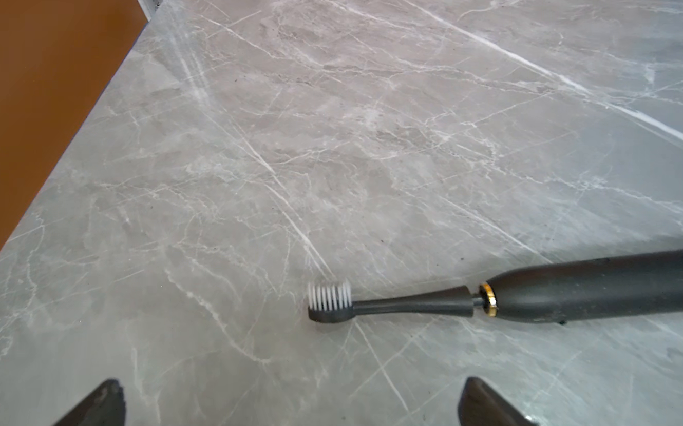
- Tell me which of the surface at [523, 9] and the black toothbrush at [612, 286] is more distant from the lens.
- I think the surface at [523, 9].
